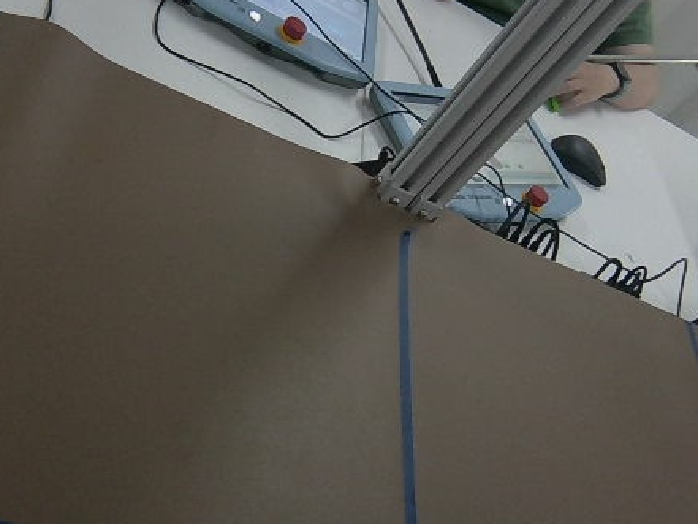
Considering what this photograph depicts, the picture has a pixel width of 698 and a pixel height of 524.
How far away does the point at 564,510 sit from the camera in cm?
60.2

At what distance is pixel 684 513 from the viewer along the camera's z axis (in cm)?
67.5

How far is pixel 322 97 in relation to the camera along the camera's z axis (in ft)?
3.09

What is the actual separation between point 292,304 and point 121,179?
0.16m

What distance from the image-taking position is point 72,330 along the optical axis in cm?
47.4

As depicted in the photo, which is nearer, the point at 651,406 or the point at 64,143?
the point at 64,143

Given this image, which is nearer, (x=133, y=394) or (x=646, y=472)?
(x=133, y=394)

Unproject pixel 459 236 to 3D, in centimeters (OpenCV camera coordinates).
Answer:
(11.1, -2.6, 74.0)

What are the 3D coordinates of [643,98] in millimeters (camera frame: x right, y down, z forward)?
(565, -313, 1416)

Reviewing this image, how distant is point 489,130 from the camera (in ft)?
2.09

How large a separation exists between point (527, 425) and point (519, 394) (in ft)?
0.09

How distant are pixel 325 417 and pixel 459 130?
27.5 centimetres

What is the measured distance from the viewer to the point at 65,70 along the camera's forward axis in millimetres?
597

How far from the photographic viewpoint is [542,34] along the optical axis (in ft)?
1.86

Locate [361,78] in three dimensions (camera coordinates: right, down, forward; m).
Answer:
(0.016, -0.239, 0.960)

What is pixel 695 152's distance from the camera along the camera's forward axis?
4.862ft

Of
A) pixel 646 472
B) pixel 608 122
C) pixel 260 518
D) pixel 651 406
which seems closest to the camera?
pixel 260 518

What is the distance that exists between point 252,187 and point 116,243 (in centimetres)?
14.2

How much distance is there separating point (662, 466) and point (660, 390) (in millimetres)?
96

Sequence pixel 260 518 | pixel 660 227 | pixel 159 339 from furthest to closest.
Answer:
pixel 660 227, pixel 159 339, pixel 260 518

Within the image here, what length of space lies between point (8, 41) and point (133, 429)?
336 millimetres

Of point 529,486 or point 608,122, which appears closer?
point 529,486

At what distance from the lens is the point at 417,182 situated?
0.69 meters
